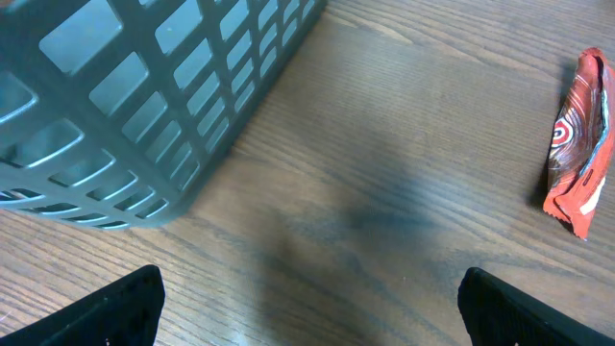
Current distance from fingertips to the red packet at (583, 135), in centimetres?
Distance is 27.2 cm.
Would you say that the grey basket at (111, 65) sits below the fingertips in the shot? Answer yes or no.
No.
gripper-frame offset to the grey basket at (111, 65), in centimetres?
Go 6.6 cm left, 5.9 cm up and 3.9 cm forward.
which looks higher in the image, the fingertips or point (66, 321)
In the image, the fingertips appear higher than point (66, 321).
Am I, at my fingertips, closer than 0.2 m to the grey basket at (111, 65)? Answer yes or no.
yes
